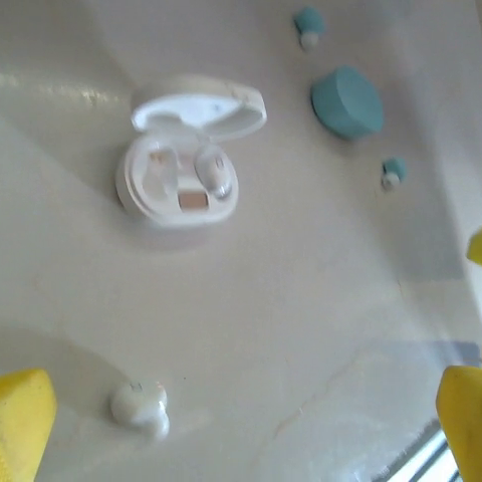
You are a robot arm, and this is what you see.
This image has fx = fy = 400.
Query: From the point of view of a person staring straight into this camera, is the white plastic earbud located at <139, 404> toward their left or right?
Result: Right.
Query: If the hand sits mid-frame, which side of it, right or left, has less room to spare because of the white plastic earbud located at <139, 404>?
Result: Left.
